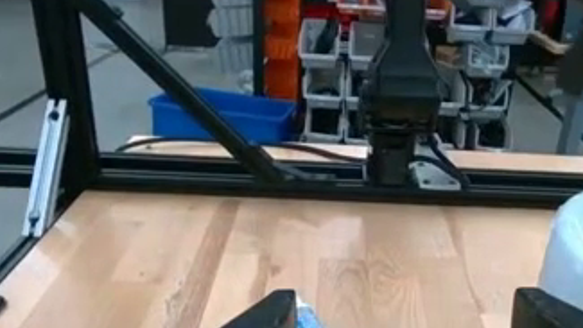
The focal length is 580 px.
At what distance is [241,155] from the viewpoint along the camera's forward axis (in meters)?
0.676

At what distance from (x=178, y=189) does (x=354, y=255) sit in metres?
0.235

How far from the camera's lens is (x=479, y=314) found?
483 mm

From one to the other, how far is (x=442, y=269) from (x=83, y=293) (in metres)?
0.328

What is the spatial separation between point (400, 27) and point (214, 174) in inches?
10.82

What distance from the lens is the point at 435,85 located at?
629mm

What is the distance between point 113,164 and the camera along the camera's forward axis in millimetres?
731

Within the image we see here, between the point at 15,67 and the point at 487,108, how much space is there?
3.218m

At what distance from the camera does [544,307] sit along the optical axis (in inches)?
3.51

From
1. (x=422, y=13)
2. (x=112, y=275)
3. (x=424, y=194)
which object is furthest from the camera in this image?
(x=424, y=194)

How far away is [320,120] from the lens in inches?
99.02

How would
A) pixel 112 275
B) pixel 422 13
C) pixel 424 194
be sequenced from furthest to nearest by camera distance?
pixel 424 194
pixel 422 13
pixel 112 275

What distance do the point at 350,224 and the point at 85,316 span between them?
0.926 feet

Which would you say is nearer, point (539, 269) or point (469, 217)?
point (539, 269)

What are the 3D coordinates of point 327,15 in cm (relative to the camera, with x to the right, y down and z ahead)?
(15.8, -61.8, 248.9)

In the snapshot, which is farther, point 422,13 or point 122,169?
point 122,169

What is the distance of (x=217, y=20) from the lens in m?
2.693

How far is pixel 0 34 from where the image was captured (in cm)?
485.0

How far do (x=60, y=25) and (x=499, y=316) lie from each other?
0.516m

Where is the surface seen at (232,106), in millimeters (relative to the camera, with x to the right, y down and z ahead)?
(-238, -233, 2480)

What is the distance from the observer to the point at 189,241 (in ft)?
1.962

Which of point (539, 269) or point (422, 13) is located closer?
point (539, 269)

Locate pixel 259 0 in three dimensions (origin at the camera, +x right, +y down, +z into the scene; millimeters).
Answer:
(-127, -682, 2536)
